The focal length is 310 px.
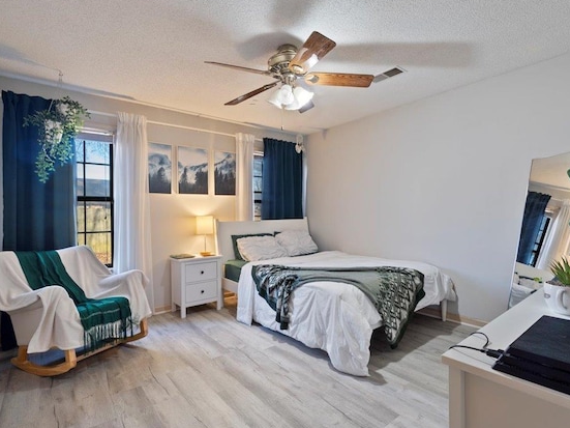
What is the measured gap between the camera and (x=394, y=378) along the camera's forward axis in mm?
2276

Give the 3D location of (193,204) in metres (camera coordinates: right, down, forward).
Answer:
(-1.19, -0.12, 4.19)

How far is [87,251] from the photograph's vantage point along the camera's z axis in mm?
3094

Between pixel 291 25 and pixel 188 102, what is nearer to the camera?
pixel 291 25

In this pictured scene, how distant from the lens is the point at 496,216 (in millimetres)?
3017

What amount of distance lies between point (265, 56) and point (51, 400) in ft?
9.54

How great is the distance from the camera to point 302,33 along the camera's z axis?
2.25 metres

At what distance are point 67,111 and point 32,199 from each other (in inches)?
35.1

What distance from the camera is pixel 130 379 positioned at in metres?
2.37

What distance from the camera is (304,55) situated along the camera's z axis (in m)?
2.06

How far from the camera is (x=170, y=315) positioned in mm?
3781

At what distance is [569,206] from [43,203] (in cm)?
419

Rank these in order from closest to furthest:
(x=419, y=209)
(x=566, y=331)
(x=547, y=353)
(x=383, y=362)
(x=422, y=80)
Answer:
(x=547, y=353) < (x=566, y=331) < (x=383, y=362) < (x=422, y=80) < (x=419, y=209)

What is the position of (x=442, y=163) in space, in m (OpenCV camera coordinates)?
(1.75, -0.56, 3.44)

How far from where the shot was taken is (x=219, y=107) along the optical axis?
12.6 ft

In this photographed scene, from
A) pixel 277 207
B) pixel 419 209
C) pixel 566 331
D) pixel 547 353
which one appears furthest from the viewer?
pixel 277 207

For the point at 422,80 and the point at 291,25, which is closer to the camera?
the point at 291,25

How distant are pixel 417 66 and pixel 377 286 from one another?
77.5 inches

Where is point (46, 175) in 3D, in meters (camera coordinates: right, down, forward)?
(-2.19, -0.35, 2.96)

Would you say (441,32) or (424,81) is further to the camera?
(424,81)

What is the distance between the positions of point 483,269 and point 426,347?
1021 mm

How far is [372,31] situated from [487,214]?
6.84 feet

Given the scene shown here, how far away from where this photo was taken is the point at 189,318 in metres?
3.65
